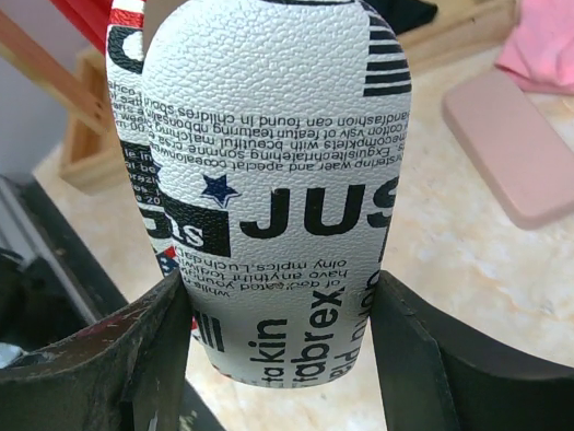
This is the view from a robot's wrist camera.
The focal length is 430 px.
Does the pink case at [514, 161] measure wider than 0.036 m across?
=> Yep
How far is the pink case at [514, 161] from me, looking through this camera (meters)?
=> About 0.383 m
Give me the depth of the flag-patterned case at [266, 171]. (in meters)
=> About 0.094 m
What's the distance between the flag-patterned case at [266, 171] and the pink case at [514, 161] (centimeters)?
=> About 35.4 cm
